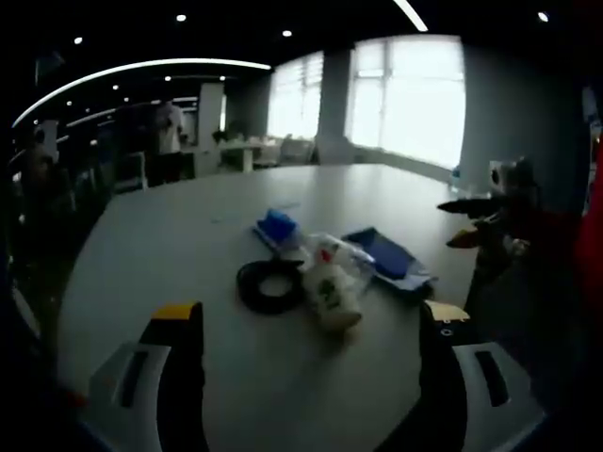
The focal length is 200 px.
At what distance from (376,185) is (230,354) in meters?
1.043

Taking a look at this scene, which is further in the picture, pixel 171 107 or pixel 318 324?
pixel 171 107

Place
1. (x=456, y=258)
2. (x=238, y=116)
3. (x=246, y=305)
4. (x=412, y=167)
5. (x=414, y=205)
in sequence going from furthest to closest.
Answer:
(x=238, y=116) > (x=412, y=167) > (x=414, y=205) > (x=456, y=258) > (x=246, y=305)

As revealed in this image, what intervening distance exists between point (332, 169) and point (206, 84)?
5179 mm

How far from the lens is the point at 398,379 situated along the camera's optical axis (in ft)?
0.538

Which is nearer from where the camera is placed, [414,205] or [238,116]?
[414,205]

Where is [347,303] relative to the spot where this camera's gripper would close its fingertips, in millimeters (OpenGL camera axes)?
(48, -48, -99)

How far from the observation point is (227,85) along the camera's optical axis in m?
4.923

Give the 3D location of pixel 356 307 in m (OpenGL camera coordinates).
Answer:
(0.058, -0.105, -0.224)

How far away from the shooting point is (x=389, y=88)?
2109 mm

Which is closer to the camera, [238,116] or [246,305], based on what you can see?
[246,305]

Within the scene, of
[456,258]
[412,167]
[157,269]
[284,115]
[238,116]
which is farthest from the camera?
[238,116]

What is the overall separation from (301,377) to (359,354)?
78 mm

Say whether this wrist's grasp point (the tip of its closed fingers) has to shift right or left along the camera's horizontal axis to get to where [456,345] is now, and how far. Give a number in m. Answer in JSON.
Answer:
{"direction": "right", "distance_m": 0.065}

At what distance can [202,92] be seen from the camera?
404.3 centimetres

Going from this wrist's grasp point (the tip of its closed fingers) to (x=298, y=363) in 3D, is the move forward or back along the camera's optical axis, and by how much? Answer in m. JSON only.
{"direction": "forward", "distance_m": 0.067}

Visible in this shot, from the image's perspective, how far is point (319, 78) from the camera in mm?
2950

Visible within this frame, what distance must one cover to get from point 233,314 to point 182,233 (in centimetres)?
30.1

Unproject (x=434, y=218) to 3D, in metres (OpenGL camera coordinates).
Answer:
(0.486, 0.011, -0.669)

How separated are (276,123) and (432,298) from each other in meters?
4.621

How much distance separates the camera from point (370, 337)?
9.01 inches

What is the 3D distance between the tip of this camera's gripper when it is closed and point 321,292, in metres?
0.125

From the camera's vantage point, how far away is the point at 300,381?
168mm

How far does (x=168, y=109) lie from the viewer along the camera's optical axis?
173.5cm

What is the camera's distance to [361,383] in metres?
0.166

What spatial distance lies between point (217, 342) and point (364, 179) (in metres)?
1.168

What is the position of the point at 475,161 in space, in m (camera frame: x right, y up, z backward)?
(1.805, 0.655, -1.548)
